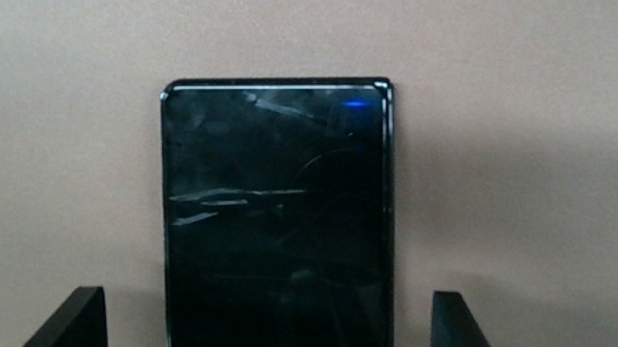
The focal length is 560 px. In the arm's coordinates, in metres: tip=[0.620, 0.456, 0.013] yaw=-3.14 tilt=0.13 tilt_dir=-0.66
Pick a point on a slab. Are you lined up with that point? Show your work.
Slab: pixel (278, 258)
Where the gripper would land: (278, 293)
Error right in the picture ≈ 0.000 m
Error up in the picture ≈ 0.011 m
Picture right, in the arm's axes = (cos(yaw), sin(yaw)) = (cos(-3.14), sin(-3.14)) = (-1.000, -0.002)
Picture up, in the arm's axes = (-sin(yaw), cos(yaw)) = (0.002, -1.000)
Move = error right × picture right + error up × picture up = 0.000 × (-1.000, -0.002) + 0.011 × (0.002, -1.000) = (0.000, -0.011) m
New position = tip + move = (0.620, 0.456) + (0.000, -0.011) = (0.620, 0.445) m
Distance to move = √(0.000² + (-0.011)²) = 0.011 m
Lined up (within 0.02 m)? 0.011 < 0.02, so yes
